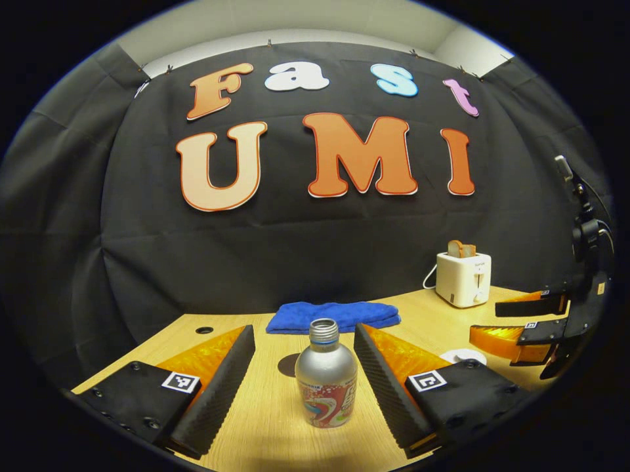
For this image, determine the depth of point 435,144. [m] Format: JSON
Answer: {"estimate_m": 0.615}
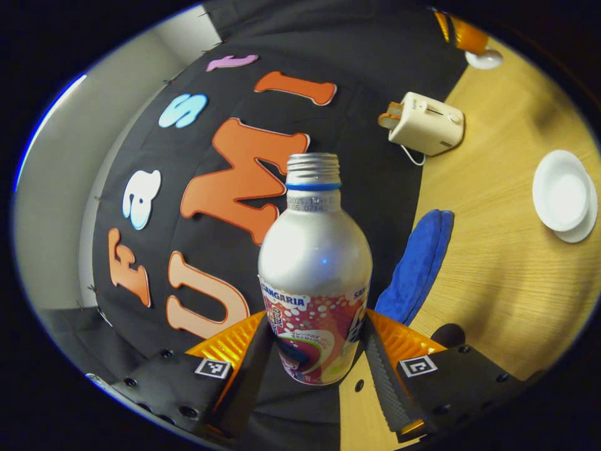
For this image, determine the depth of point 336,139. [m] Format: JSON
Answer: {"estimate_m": 0.536}
